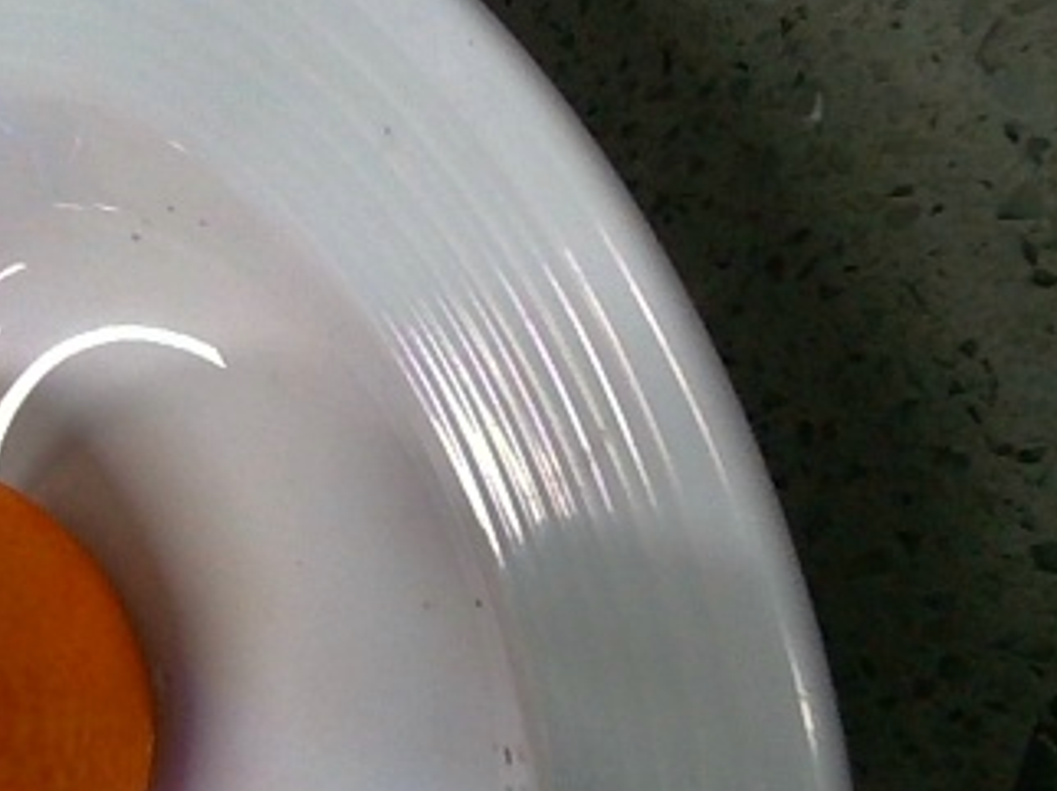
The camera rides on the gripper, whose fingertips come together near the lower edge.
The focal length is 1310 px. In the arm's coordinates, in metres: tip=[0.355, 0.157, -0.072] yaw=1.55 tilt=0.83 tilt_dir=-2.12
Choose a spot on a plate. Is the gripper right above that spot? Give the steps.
Plate: pixel (572, 520)
Where the gripper would land: (548, 719)
Gap right in the picture ≈ 0.003 m
Gap up in the picture ≈ 0.017 m
Picture right, in the arm's axes = (cos(yaw), sin(yaw)) = (cos(1.55), sin(1.55)) = (0.021, 1.000)
Picture up, in the arm's axes = (-sin(yaw), cos(yaw)) = (-1.000, 0.021)
Move = gap right · picture right + gap up · picture up = 0.003 · (0.021, 1.000) + 0.017 · (-1.000, 0.021) = (-0.017, 0.003) m
Target = tip + move = (0.355, 0.157) + (-0.017, 0.003) = (0.338, 0.160) m
Length of the move = √((-0.017)² + 0.003²) = 0.017 m
Lined up (within 0.02 m)? 0.017 < 0.02, so yes
